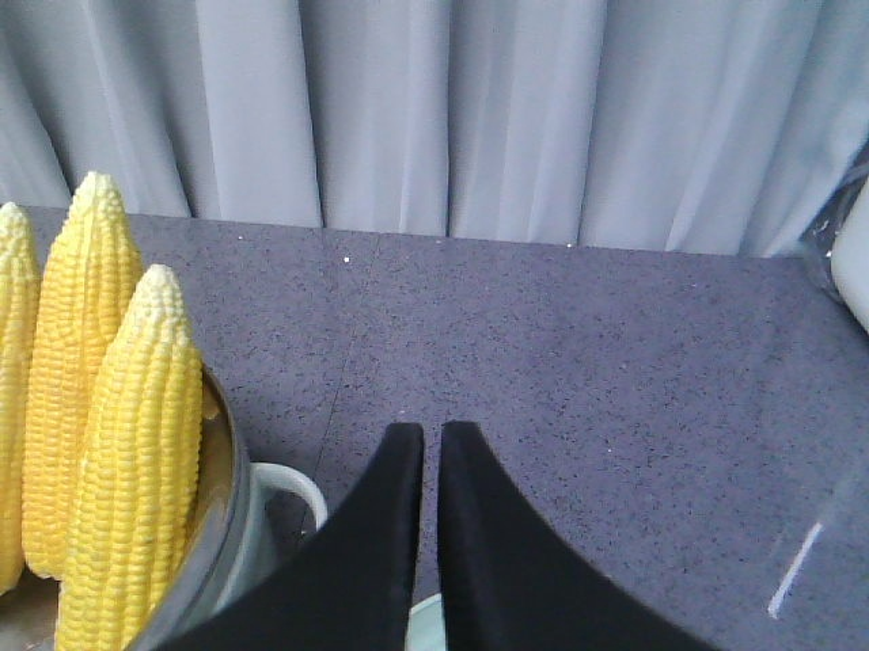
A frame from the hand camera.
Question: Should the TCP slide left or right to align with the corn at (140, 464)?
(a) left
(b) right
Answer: (a)

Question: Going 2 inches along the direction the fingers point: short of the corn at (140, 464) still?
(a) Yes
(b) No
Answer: (a)

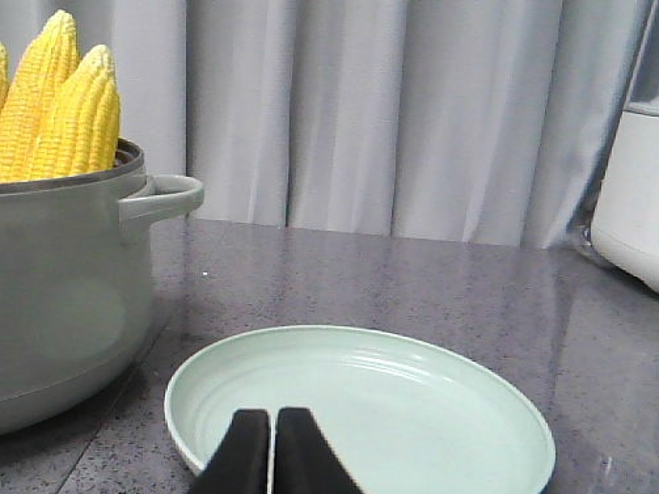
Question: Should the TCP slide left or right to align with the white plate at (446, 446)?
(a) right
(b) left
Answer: (a)

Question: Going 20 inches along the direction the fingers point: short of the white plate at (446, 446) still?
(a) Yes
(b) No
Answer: (b)

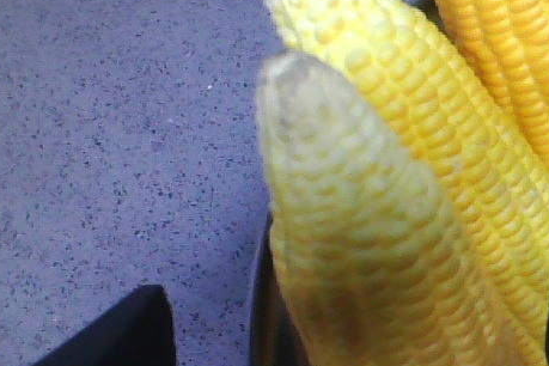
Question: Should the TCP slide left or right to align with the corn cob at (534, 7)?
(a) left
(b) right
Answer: (b)

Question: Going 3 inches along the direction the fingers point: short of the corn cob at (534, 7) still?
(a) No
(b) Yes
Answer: (a)

